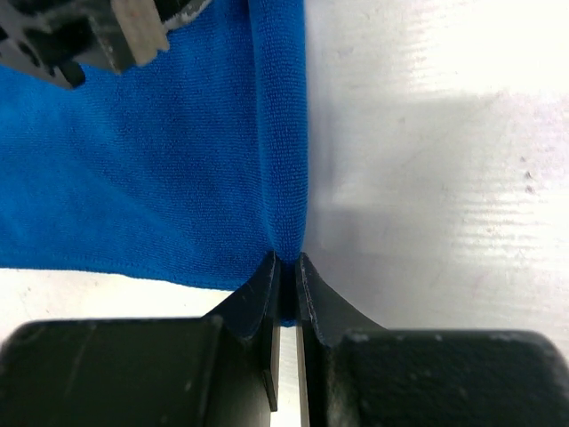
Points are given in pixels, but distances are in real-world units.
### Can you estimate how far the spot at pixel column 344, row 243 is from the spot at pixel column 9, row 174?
Around 8 in, point to point.

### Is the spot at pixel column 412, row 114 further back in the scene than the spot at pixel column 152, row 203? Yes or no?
no

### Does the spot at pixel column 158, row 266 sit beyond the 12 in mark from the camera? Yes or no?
no

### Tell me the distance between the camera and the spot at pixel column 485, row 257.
Maybe 5 in.

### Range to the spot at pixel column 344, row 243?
Its depth is about 6 in.

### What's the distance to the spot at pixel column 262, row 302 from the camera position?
The spot at pixel column 262, row 302 sits about 4 in away.

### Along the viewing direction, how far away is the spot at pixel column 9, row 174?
That's 8 in.

